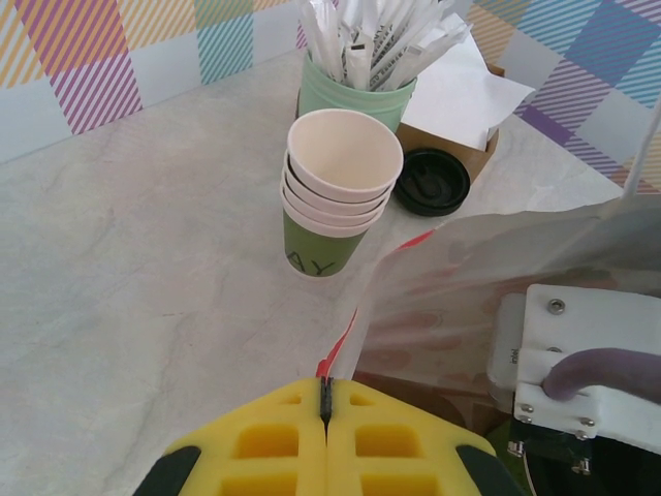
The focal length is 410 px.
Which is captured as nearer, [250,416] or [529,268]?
[250,416]

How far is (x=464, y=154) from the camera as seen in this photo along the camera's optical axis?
0.49 meters

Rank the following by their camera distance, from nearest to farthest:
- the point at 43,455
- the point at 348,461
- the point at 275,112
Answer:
the point at 348,461 < the point at 43,455 < the point at 275,112

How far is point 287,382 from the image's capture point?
35.6cm

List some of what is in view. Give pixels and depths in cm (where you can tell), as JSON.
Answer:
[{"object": "counter", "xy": [124, 258], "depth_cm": 39.3}, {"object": "paper bag", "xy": [485, 280]}]

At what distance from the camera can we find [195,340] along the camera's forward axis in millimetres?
362

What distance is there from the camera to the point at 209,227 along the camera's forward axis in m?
0.43

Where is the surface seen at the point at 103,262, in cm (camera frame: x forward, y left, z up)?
(38.6, 21.2, -1.3)

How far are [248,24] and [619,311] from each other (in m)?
0.55

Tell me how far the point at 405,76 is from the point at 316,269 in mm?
189

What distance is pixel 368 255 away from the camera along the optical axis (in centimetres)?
44.4

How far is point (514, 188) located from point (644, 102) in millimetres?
247

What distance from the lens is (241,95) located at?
553 millimetres

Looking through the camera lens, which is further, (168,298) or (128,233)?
(128,233)

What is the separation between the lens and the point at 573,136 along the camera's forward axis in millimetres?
673

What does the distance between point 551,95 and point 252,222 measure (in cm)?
55.4

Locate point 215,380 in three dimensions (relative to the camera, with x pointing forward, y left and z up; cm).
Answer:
(34.6, 9.4, -11.3)

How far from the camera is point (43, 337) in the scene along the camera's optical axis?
0.34 m
